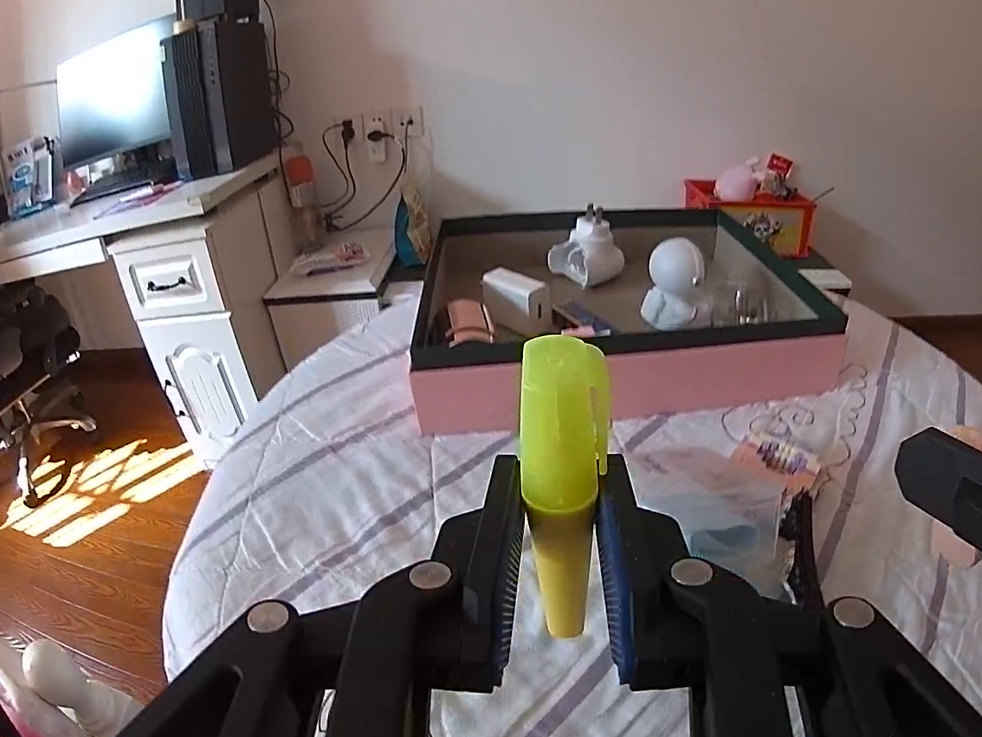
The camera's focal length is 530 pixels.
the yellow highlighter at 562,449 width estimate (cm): 1.6
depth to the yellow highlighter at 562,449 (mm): 100
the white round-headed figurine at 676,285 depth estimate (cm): 38.3
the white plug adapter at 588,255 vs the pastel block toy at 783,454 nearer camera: pastel block toy
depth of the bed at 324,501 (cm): 25.8
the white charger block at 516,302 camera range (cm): 39.1
